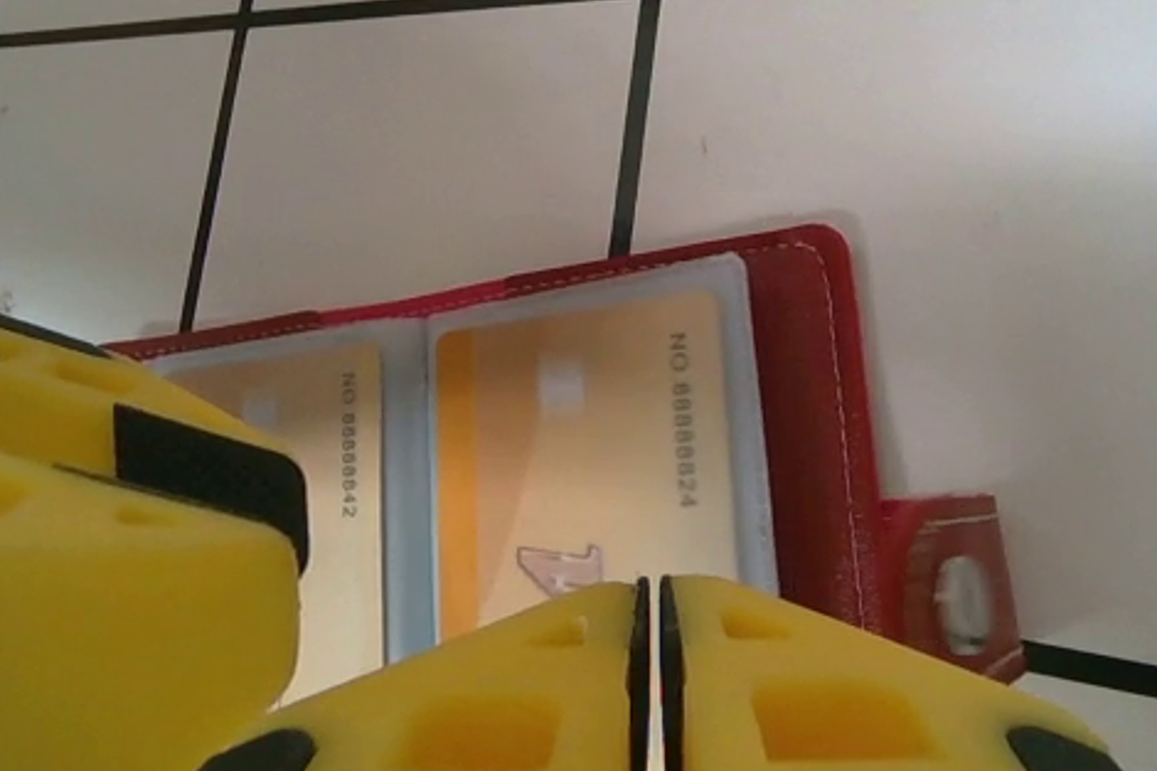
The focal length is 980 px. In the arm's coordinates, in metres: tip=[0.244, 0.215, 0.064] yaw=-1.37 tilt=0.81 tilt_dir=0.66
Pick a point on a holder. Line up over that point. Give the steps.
Holder: at (808, 412)
Spot straight below the gripper: (807, 589)
Offset right in the image ≈ 0.002 m
Offset up in the image ≈ 0.025 m
Image right, in the arm's axes = (cos(yaw), sin(yaw)) = (cos(-1.37), sin(-1.37)) = (0.199, -0.980)
Image up, in the arm's axes = (-sin(yaw), cos(yaw)) = (0.980, 0.199)
Move = offset right × image right + offset up × image up = 0.002 × (0.199, -0.980) + 0.025 × (0.980, 0.199) = (0.025, 0.003) m
New position = tip + move = (0.244, 0.215) + (0.025, 0.003) = (0.269, 0.218) m
Length of the move = √(0.025² + 0.003²) = 0.025 m
Lined up to begin with (within 0.02 m)? 0.025 ≥ 0.02, so no
